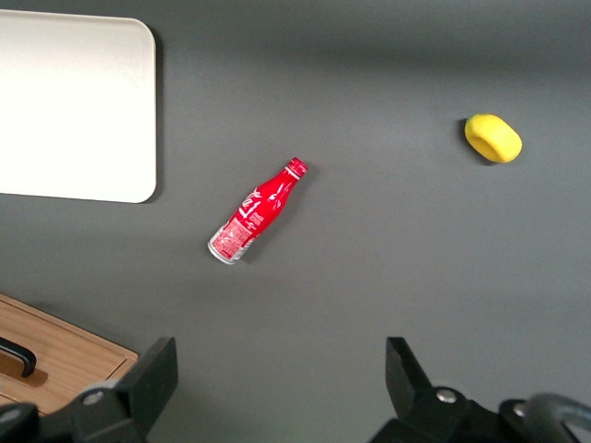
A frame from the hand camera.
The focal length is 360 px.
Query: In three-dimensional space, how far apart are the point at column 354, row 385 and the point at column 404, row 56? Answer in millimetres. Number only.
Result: 536
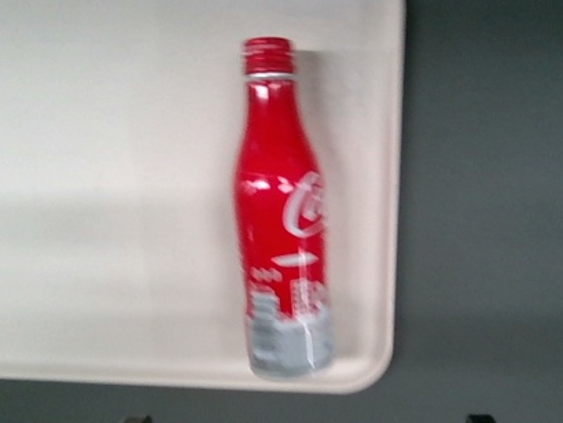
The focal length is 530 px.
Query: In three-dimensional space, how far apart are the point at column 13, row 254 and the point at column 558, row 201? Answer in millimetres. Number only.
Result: 358
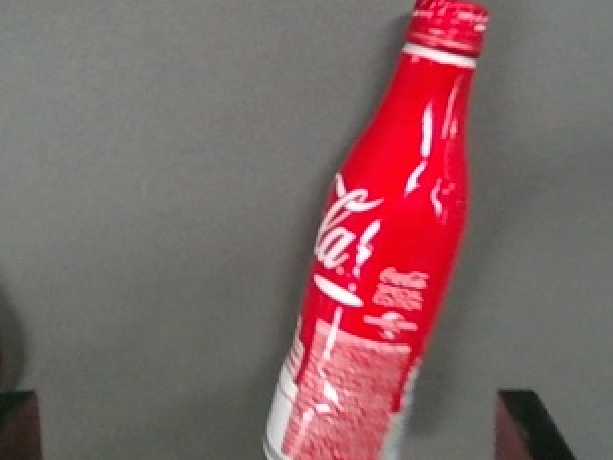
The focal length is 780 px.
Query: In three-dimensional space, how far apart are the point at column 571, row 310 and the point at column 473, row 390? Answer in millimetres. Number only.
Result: 54
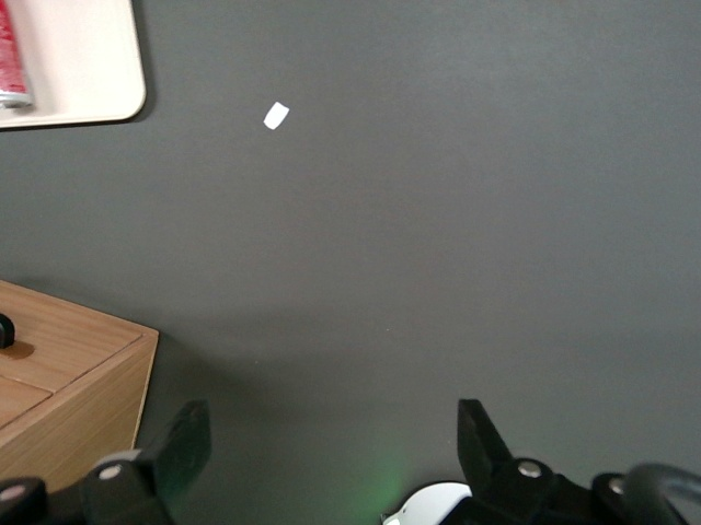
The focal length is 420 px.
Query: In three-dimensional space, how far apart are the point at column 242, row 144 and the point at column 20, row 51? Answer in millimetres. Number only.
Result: 276
